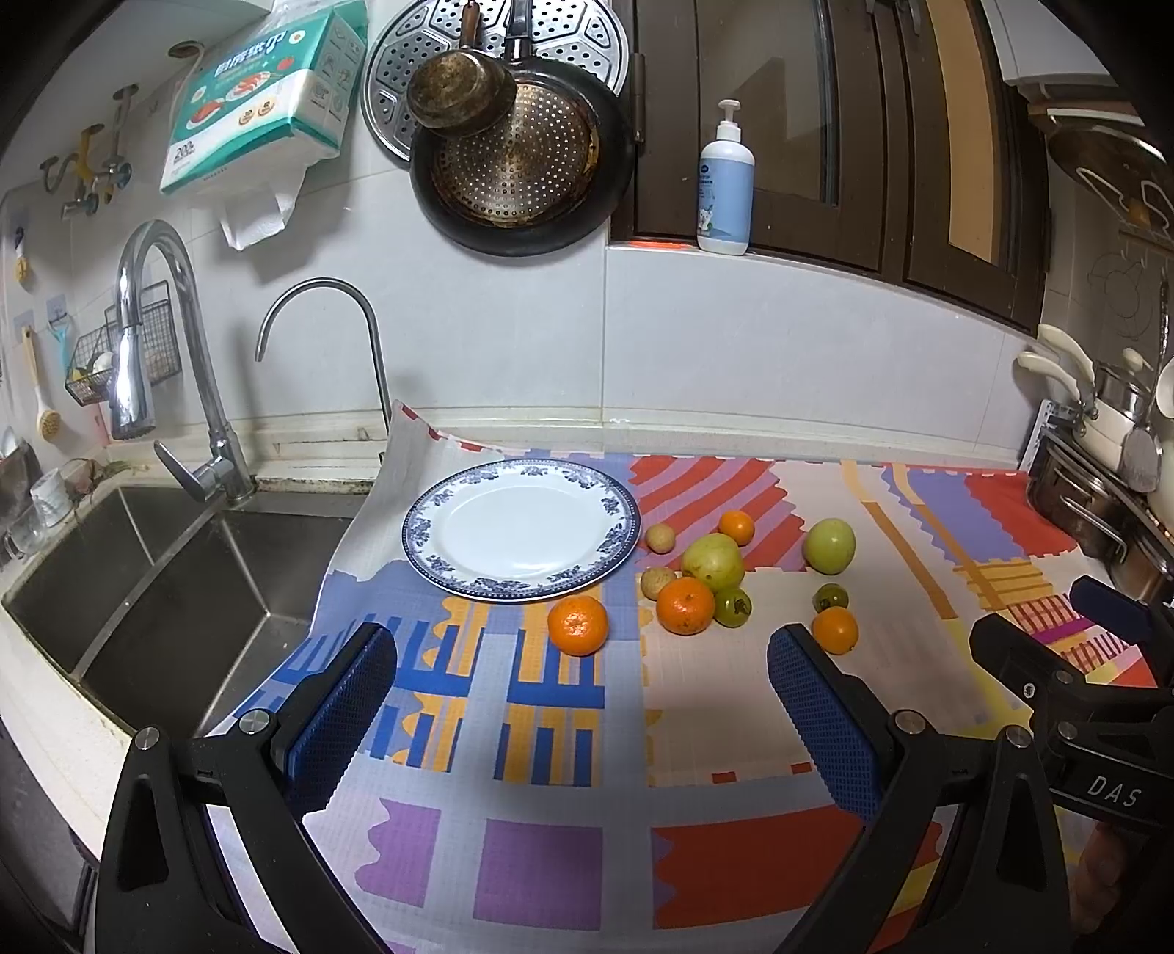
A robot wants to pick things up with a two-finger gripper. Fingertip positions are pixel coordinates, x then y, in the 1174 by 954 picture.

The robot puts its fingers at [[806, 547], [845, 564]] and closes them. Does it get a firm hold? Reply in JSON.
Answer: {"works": false, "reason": "too_narrow"}

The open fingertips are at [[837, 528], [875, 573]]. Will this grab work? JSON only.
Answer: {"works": false, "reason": "misses"}

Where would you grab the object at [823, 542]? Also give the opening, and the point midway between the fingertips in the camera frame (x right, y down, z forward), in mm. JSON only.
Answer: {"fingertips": [[792, 541], [859, 569]], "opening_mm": 70, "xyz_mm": [220, 51, 361]}

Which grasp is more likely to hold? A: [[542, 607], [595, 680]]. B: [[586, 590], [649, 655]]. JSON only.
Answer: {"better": "A", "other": "slips"}

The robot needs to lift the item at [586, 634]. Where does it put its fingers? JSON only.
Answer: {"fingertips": [[529, 644], [625, 627]]}

